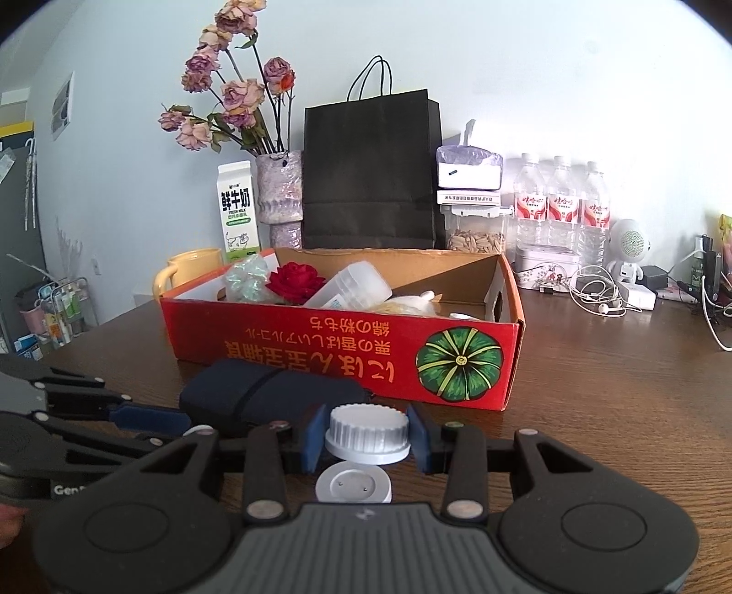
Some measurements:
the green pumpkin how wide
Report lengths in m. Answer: 0.059
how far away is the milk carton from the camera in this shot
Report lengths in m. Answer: 0.600
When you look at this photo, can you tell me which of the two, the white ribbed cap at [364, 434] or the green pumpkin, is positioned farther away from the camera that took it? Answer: green pumpkin
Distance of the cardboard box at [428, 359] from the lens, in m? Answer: 0.230
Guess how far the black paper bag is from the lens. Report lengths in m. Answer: 0.551
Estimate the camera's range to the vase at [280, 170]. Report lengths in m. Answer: 0.599
